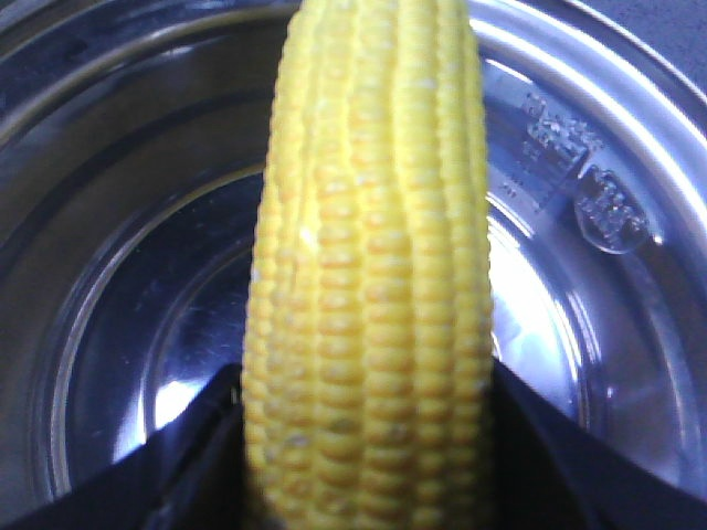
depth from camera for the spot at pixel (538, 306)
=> About 20.0 cm
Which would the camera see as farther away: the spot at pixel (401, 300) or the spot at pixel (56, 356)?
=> The spot at pixel (56, 356)
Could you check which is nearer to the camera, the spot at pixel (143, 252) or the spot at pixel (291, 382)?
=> The spot at pixel (291, 382)
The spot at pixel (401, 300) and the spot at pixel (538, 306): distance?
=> About 12.9 cm
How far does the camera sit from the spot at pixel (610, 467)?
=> About 7.3 cm
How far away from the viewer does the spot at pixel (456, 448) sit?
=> About 8.8 cm
